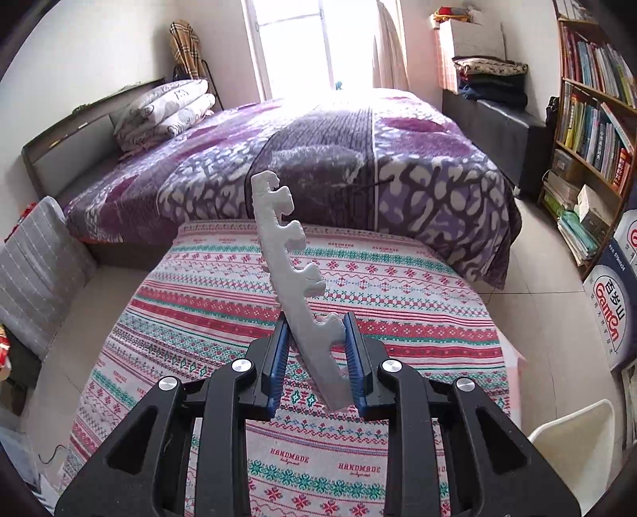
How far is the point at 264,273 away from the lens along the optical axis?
1.184ft

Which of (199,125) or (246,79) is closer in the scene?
(199,125)

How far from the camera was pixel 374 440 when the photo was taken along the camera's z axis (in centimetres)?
19.1

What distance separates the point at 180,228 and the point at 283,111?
788mm

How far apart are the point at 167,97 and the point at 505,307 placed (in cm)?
201.8

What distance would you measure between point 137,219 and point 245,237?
17.59 inches

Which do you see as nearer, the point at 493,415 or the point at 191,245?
the point at 493,415

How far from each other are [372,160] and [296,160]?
15.2cm

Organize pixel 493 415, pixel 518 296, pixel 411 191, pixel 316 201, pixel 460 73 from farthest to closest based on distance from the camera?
pixel 460 73 > pixel 518 296 > pixel 316 201 > pixel 411 191 > pixel 493 415

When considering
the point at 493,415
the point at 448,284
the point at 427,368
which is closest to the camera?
the point at 493,415

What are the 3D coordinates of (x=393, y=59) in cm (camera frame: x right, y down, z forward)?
(65.4, -175.8, 154.5)

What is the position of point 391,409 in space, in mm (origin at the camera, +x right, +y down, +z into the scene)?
(22, 46, 62)

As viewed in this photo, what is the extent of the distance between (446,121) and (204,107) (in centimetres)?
166.9

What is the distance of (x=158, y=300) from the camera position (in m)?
0.36

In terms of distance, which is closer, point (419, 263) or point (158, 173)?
point (419, 263)

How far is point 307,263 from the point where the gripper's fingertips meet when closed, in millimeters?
244

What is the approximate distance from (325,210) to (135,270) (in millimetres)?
874

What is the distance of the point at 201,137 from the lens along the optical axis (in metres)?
0.93

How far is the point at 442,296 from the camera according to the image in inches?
12.23

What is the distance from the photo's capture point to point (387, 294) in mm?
314

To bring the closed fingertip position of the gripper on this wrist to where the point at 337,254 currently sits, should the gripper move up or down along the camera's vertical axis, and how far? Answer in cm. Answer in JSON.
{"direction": "up", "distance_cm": 4.5}

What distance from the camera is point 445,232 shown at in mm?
411

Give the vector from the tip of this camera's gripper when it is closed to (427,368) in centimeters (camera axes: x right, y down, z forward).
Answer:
(11.9, 8.3, 10.4)

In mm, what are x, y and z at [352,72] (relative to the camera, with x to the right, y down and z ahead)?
(329, -1814, 1852)

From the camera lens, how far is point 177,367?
10.51 inches

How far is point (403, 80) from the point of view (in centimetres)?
166.9

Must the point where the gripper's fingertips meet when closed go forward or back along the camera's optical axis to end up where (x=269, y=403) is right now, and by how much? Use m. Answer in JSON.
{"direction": "back", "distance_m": 0.066}
